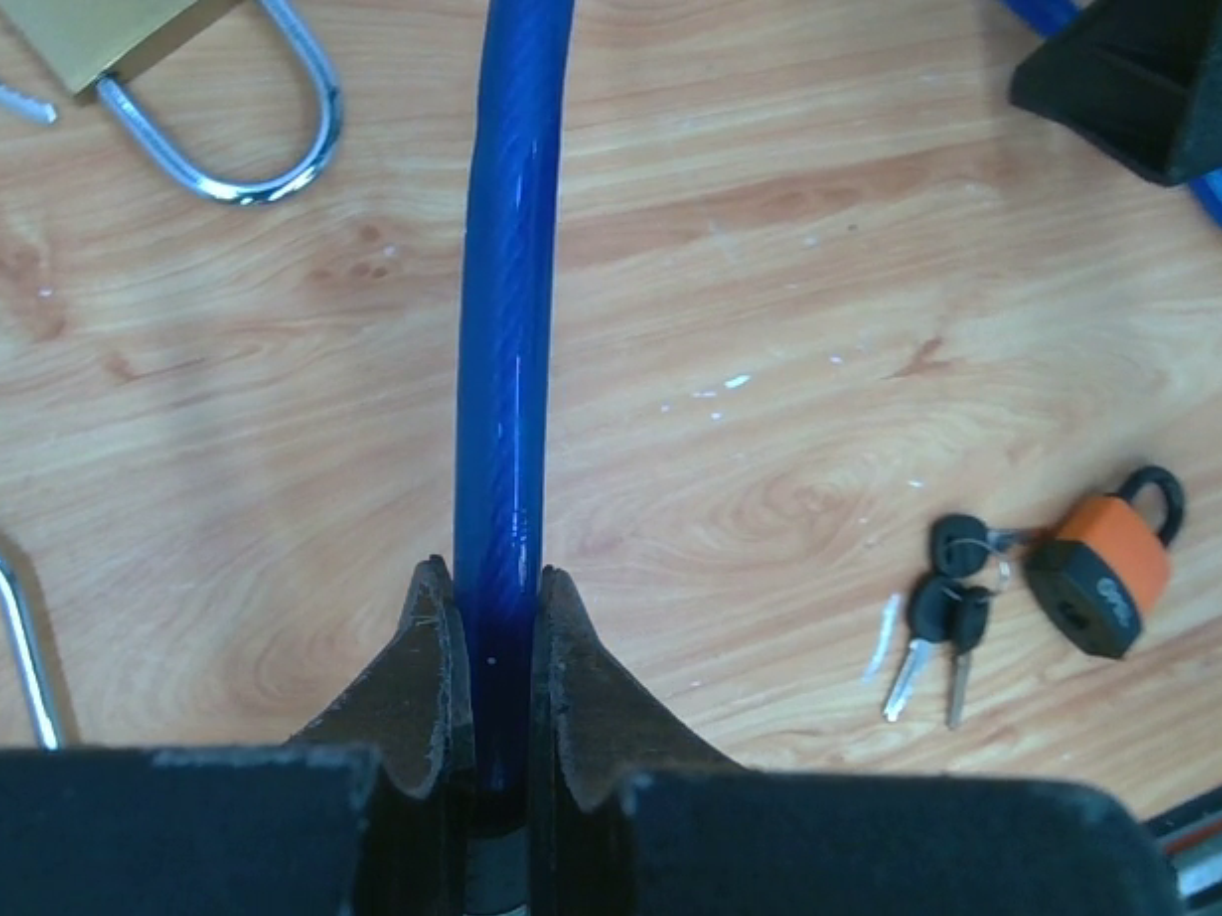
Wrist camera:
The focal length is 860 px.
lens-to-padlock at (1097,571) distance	29.7 cm.
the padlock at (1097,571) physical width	4.3 cm.
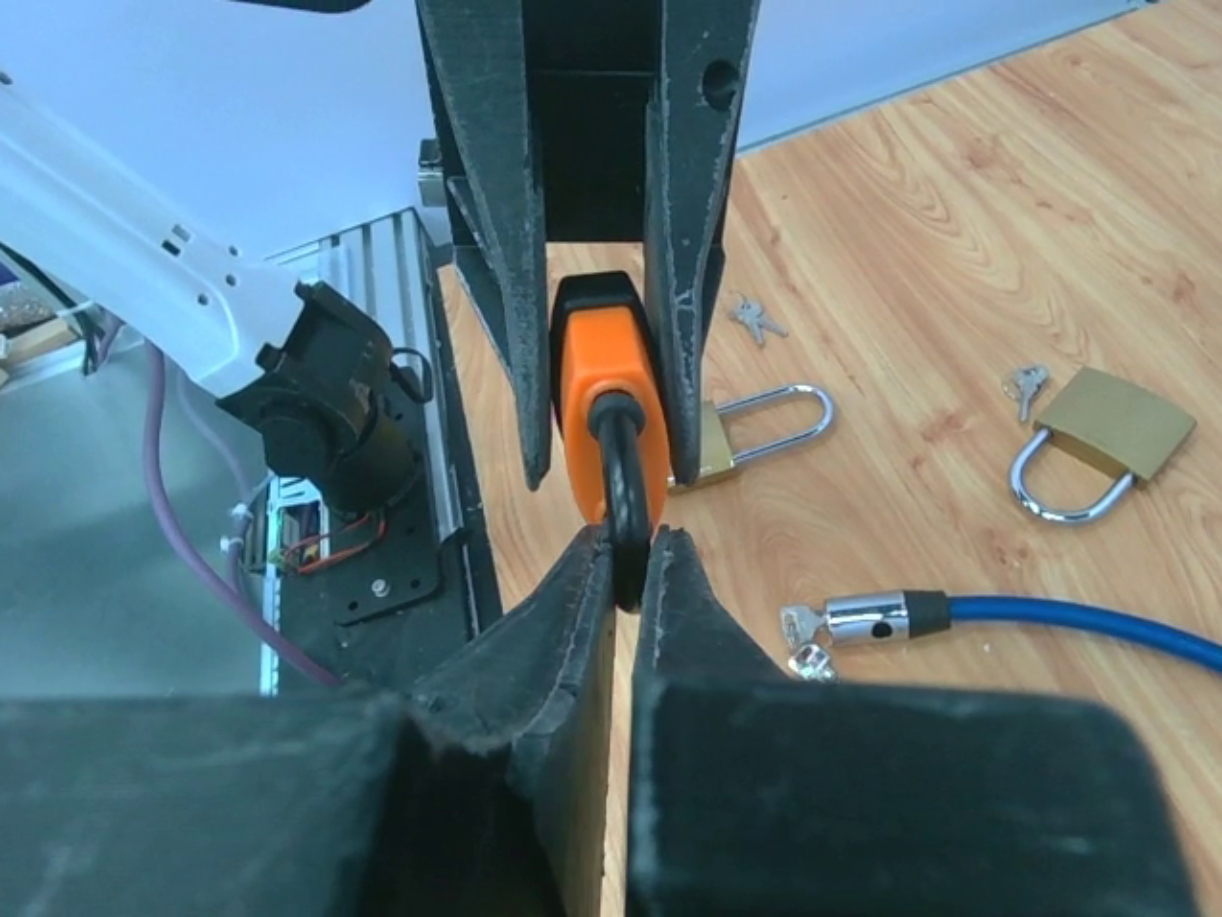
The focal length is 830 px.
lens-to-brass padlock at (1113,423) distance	45.1 cm.
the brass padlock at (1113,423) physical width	6.1 cm.
